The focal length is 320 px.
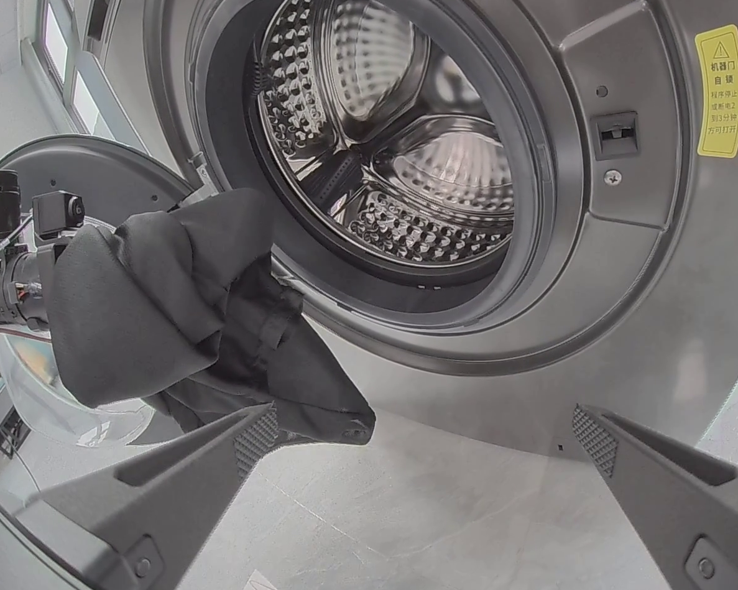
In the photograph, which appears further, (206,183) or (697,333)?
(206,183)

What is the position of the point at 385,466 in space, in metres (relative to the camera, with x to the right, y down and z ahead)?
(0.023, 0.306, 0.548)

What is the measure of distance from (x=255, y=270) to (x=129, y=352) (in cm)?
10.4

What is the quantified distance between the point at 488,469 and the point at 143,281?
50.4 cm

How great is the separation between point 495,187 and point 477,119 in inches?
4.33

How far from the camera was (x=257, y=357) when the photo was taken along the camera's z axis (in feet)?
0.858

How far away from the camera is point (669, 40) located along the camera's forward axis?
2.45 inches

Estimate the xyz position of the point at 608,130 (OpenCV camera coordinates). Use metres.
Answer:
(0.106, -0.071, 0.106)

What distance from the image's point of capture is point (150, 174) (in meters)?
0.305

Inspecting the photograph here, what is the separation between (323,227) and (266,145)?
121mm

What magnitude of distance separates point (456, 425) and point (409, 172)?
43.1cm

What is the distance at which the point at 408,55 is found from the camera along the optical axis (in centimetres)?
36.8

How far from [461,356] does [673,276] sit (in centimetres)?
21.5

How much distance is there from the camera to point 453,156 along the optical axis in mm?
465

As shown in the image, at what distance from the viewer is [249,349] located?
25.5cm

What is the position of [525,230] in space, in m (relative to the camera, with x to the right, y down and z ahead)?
(0.090, -0.036, 0.169)

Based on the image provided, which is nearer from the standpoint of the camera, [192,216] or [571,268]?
[571,268]

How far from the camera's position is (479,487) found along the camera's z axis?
44.3 cm

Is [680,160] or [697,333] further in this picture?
[697,333]

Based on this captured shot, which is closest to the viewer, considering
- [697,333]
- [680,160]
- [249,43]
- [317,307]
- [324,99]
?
[680,160]

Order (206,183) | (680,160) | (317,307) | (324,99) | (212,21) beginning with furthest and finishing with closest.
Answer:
(324,99)
(317,307)
(206,183)
(212,21)
(680,160)

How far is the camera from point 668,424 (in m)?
0.223

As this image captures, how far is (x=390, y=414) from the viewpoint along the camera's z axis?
620 millimetres
